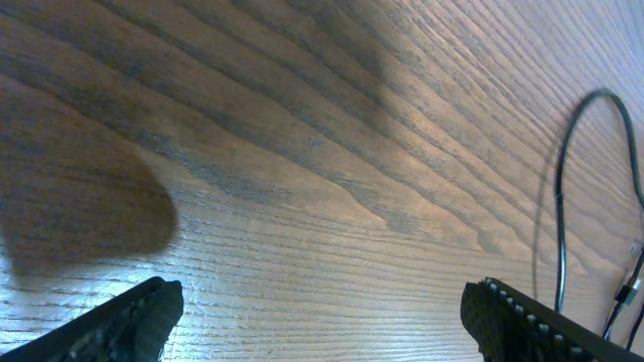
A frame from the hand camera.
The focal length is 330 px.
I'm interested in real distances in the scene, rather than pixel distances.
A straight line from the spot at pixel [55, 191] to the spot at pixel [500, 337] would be 5.0 inches long.
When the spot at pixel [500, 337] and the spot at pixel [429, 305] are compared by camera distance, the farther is the spot at pixel [429, 305].
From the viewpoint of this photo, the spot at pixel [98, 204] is 3.8 inches away.
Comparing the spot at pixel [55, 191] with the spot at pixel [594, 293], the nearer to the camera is the spot at pixel [55, 191].
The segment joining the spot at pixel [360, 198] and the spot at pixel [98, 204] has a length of 3.9 inches.
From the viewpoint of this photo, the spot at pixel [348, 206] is 5.8 inches away.
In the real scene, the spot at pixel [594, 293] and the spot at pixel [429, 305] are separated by 10.6 inches, point to point.
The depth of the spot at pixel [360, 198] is 5.9 inches.
